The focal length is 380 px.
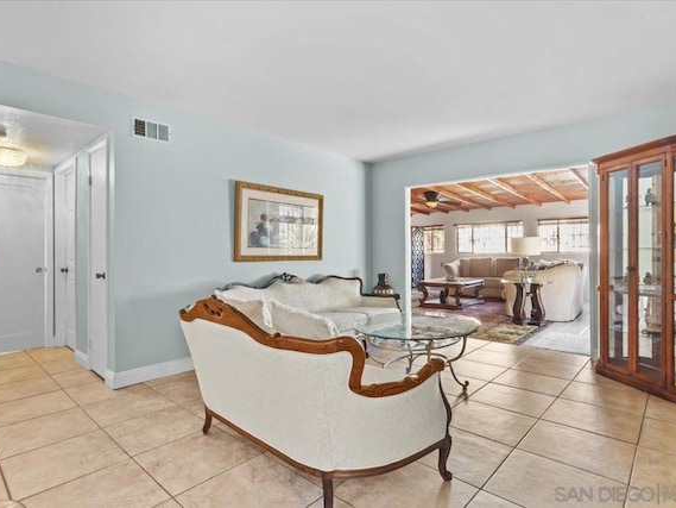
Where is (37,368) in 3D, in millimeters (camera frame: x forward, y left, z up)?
(3681, 2979, -1130)

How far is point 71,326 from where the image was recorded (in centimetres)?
435

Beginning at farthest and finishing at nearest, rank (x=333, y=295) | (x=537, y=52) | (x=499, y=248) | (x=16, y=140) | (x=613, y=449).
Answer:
(x=499, y=248) → (x=333, y=295) → (x=16, y=140) → (x=537, y=52) → (x=613, y=449)

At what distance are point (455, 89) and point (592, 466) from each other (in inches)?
108

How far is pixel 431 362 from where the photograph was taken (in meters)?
1.88

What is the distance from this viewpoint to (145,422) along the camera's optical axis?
2.53m

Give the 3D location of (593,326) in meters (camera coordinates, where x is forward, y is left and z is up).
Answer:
(4.04, -2.65, -0.75)

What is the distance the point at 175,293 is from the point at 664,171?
421 centimetres

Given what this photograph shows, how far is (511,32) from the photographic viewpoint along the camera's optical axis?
93.6 inches

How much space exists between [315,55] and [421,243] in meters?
8.83

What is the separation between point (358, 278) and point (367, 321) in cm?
164

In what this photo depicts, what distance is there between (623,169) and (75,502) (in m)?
4.48

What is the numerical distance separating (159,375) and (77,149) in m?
2.39

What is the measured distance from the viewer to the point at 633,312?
3.30m

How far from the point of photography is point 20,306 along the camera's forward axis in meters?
4.29

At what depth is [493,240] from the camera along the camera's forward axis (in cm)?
996

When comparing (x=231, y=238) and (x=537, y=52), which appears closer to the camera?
(x=537, y=52)

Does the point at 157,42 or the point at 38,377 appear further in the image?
the point at 38,377

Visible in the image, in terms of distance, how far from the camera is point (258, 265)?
13.9 feet

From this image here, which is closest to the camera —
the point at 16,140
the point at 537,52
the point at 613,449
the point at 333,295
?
the point at 613,449

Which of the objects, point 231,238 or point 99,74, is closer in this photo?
point 99,74

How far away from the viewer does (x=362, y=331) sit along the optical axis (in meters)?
3.09

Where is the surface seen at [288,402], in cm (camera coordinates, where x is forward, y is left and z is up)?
(172, 23, -67)
